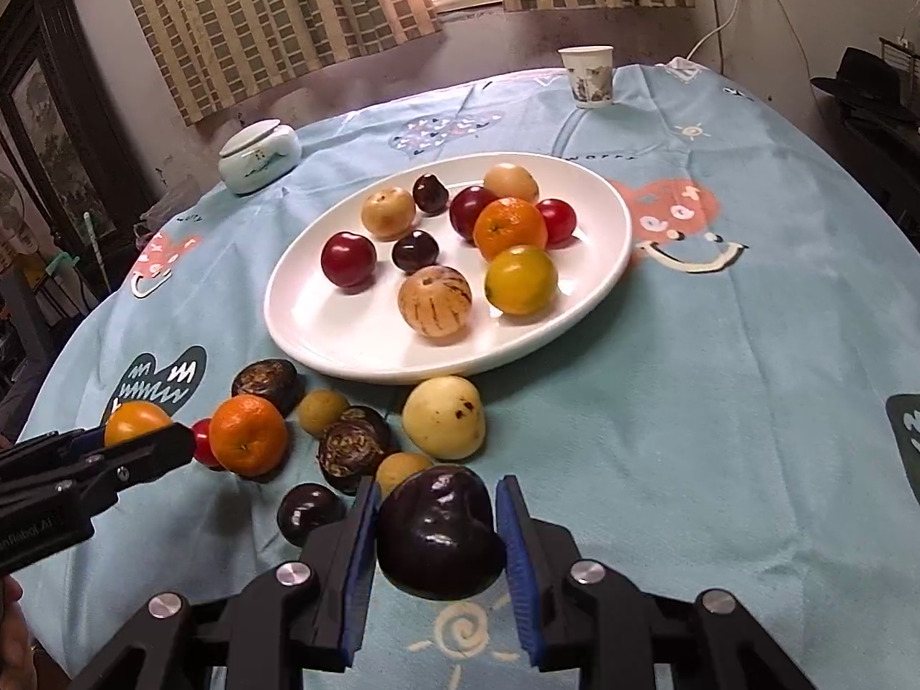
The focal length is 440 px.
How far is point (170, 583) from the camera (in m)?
0.199
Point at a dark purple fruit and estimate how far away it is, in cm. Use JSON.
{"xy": [439, 529], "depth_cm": 10.4}
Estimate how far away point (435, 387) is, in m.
0.197
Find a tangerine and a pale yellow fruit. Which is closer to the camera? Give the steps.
Tangerine: pixel (248, 435), depth ≈ 21.5 cm
Pale yellow fruit: pixel (445, 417), depth ≈ 19.0 cm
Compare the depths: 19.0 < 21.5
Closer to the camera: pale yellow fruit
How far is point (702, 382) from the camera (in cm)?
19.5
